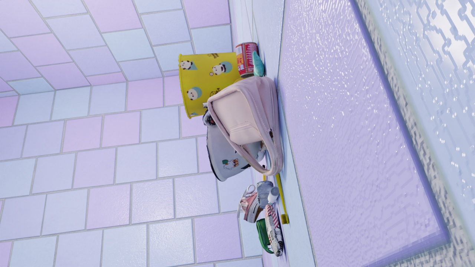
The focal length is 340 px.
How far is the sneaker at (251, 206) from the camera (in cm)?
125.5
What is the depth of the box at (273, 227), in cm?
103.0
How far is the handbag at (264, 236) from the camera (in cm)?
115.9
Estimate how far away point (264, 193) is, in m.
1.108
